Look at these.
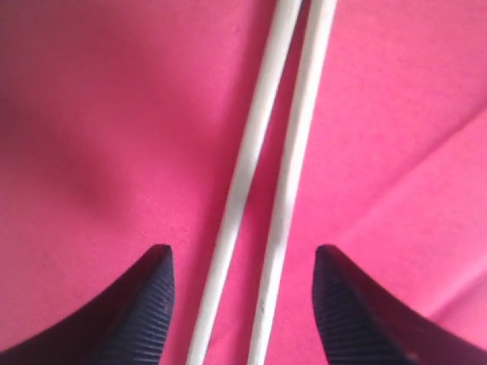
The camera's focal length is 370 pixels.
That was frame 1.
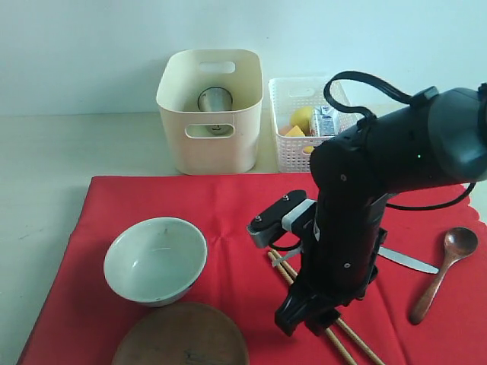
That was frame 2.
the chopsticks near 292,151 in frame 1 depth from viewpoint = 4.8 inches
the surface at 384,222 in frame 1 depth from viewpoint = 5.3 inches
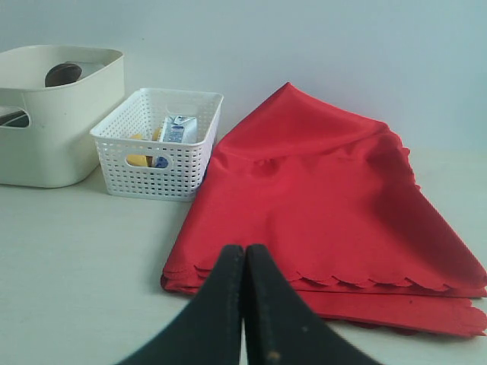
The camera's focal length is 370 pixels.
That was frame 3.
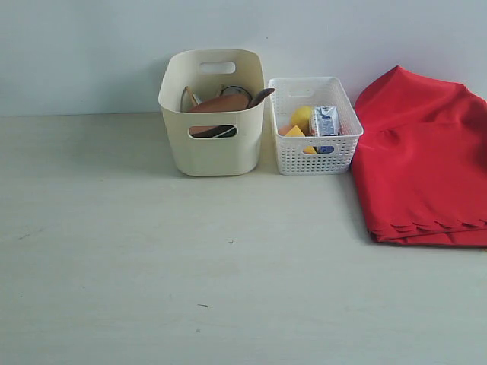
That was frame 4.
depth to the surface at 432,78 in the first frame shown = 4.6 inches
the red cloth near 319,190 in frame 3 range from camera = 20.1 inches
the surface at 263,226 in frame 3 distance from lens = 17.2 inches
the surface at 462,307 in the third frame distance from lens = 13.8 inches
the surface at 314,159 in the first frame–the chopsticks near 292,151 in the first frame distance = 0.3 inches
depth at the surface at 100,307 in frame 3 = 13.4 inches
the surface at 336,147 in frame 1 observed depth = 4.9 inches
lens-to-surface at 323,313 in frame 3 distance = 13.4 inches
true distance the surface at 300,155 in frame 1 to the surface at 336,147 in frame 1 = 0.5 inches
